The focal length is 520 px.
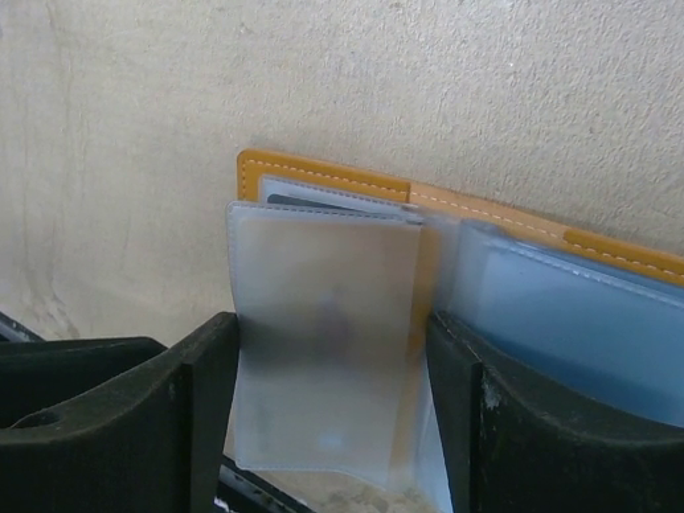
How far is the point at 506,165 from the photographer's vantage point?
127 millimetres

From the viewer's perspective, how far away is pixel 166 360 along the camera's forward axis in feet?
0.341

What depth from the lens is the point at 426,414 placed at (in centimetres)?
15.7

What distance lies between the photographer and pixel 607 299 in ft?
0.380

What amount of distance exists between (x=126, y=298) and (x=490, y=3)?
199 mm

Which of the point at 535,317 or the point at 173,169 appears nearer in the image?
the point at 535,317

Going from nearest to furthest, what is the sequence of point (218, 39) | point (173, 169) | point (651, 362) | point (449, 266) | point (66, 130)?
point (651, 362), point (449, 266), point (218, 39), point (173, 169), point (66, 130)

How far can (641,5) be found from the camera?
0.103 meters

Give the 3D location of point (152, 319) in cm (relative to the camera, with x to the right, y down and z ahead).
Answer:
(-8.7, 2.9, 23.6)

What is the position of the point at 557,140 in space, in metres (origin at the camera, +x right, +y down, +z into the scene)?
(0.049, -0.026, 0.119)

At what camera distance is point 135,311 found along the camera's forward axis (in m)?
0.242

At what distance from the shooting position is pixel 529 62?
0.117 meters

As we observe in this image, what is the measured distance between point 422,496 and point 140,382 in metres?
0.123

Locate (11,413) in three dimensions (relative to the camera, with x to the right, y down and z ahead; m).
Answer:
(-0.089, 0.042, 0.136)

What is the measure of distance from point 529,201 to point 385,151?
0.041 meters

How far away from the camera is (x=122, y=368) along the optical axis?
141 millimetres

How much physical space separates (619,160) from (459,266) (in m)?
0.044

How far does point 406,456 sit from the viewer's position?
0.543 ft

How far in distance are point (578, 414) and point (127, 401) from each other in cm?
7.0

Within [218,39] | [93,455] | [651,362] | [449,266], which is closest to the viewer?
[93,455]

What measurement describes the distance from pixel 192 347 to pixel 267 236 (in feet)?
0.122

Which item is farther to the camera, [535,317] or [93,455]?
[535,317]

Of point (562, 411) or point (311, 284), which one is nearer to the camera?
point (562, 411)
